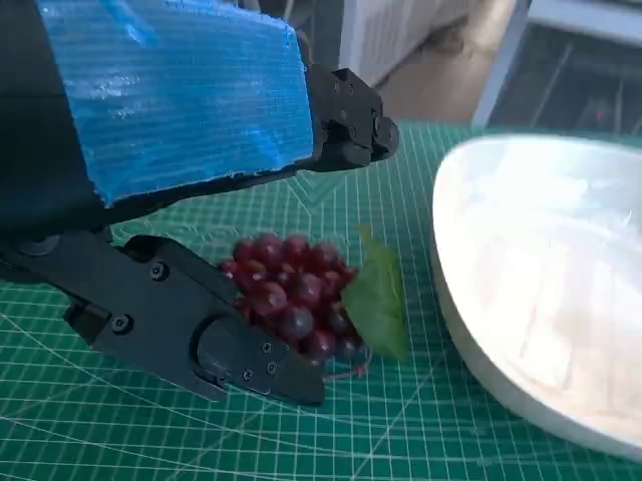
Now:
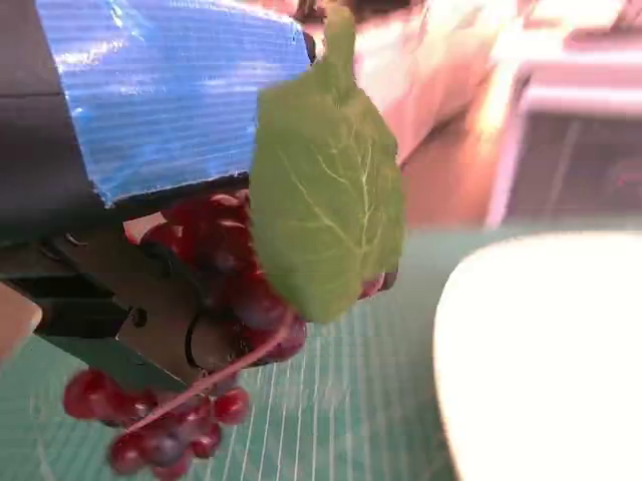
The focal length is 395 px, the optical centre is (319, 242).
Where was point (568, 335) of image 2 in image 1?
[532, 212]
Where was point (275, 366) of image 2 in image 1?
[286, 212]
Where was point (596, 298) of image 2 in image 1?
[561, 185]
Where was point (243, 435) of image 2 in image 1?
hidden
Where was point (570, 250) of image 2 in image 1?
[551, 140]
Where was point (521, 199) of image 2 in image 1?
[501, 119]
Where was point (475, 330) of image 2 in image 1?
[461, 197]
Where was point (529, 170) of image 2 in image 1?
[515, 89]
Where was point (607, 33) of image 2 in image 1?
out of view
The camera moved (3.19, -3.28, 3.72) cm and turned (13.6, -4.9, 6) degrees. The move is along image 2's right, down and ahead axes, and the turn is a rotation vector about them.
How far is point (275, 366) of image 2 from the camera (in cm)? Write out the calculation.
Same point in image 1: (286, 212)
Lens distortion: small
Without the rotation = (286, 212) rotated by (-13.6, 4.9, -6) degrees = (322, 308)
Shift in y = 308 - 366 = -58 px
Pixels from centre = 308 - 242 = 66 px
Depth = (focal length × move down - pixels from centre × move ahead) / shift = (395 × (-3.28) - 66 × 3.72) / (-58) = (-1295.6 - 245.52) / (-58) = -1541.12 / (-58) = 26.6 cm
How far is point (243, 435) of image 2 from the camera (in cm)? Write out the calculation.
Same point in image 1: hidden, so can't triangulate
Estimated depth ≈ 22.7 cm
